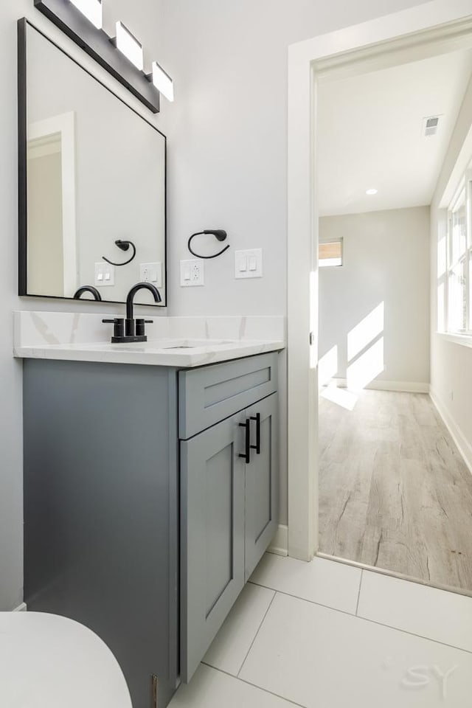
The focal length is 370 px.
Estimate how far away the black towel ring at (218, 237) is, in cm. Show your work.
Edges: (187, 244), (229, 244)
Physical size ≈ 18.6 cm
Size in the image = 229 - 187 = 42 px
Distance = focal length * physical size / size in the image = 370 * 18.6 / 42 = 163.9 cm
